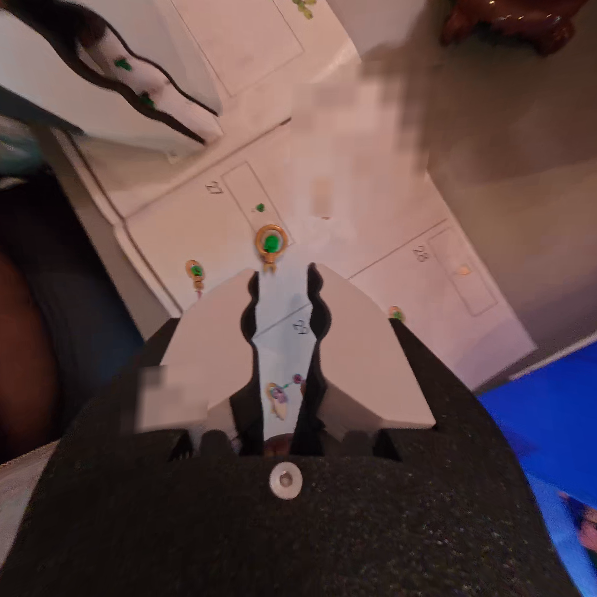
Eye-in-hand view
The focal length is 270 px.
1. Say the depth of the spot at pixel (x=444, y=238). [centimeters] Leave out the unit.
16.8
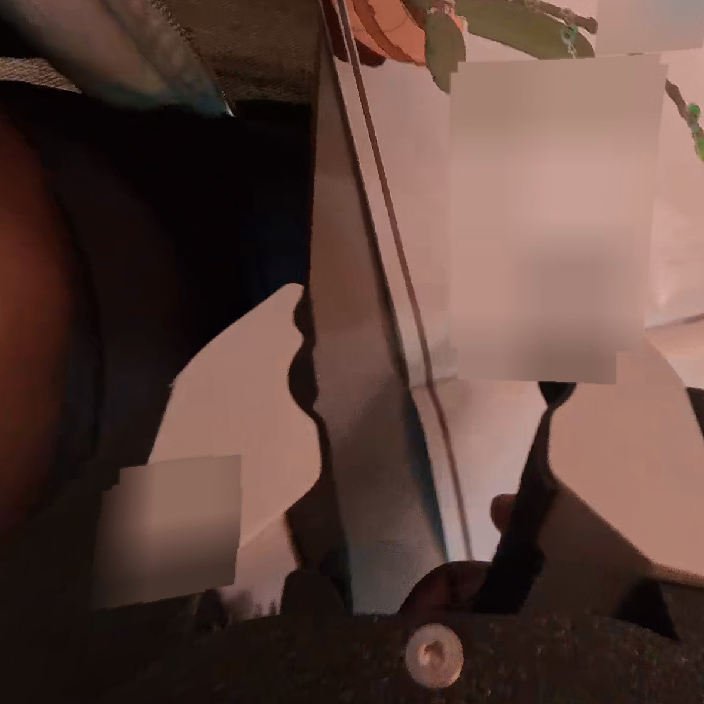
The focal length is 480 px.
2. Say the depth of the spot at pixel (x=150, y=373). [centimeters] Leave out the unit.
19.2
